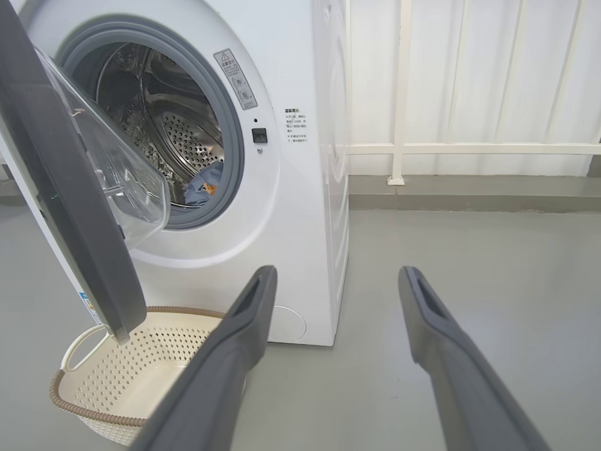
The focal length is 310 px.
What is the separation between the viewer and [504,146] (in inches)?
41.72

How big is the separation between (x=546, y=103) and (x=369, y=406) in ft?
3.85

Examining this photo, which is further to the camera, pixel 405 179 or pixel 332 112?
pixel 405 179

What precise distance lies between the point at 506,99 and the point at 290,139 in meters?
0.99

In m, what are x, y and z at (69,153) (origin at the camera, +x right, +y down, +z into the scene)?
(-0.162, -0.051, 0.223)

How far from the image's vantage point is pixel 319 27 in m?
0.38

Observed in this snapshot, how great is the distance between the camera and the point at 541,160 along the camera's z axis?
1.15 meters

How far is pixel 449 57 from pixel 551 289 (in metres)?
0.80

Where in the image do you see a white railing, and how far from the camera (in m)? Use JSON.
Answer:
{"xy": [522, 149], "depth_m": 1.055}

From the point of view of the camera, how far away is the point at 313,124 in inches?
16.08

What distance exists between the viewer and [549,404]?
1.554 feet

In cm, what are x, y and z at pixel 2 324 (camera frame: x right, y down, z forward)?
(-78.0, 25.9, 83.0)

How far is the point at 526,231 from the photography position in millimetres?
952

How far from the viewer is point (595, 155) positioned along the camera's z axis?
1.10 meters

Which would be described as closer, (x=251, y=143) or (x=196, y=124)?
(x=251, y=143)

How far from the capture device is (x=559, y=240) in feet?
2.91

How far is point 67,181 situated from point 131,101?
56.1cm

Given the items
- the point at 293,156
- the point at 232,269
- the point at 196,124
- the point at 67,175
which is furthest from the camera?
the point at 196,124
